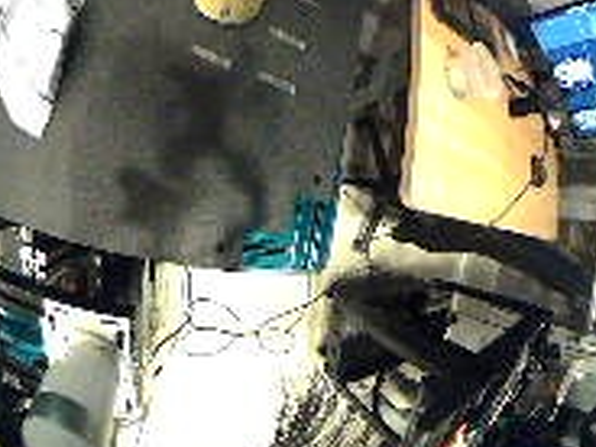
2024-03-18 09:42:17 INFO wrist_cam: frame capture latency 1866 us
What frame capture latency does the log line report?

1866 us

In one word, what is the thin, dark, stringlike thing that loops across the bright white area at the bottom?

Cable

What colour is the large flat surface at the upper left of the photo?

Dark grey

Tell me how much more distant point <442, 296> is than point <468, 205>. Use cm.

93.8 centimetres

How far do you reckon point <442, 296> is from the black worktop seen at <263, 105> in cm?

159.8 centimetres

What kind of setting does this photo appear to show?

A cluttered indoor workspace

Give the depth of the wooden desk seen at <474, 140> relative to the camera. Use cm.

42.7 centimetres

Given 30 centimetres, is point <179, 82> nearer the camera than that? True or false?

true

